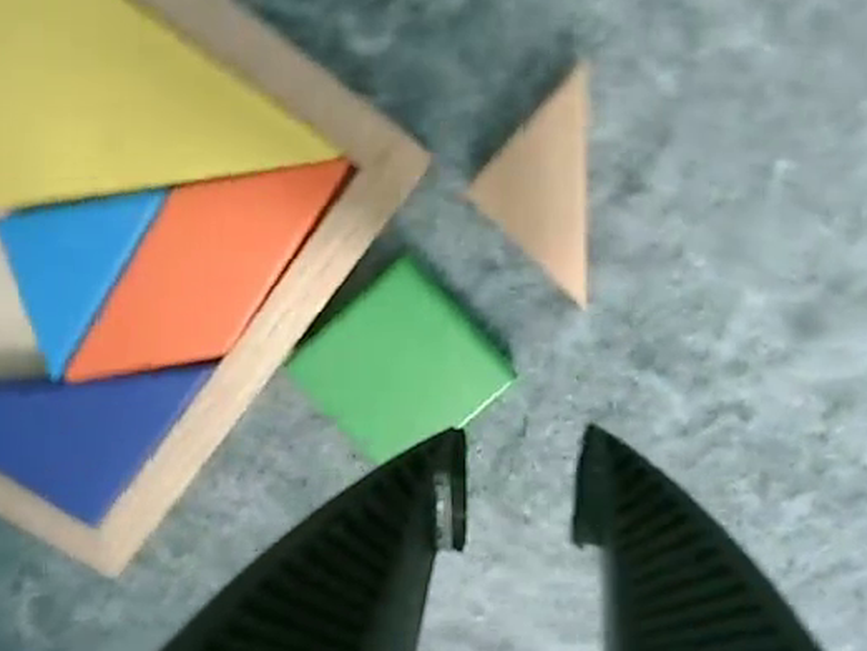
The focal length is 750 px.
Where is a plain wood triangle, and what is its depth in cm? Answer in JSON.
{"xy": [545, 181], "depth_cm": 14.7}
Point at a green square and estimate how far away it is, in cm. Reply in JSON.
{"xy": [399, 359], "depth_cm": 15.6}
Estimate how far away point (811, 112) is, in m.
0.15
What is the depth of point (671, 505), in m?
0.11
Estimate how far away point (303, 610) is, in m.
0.09
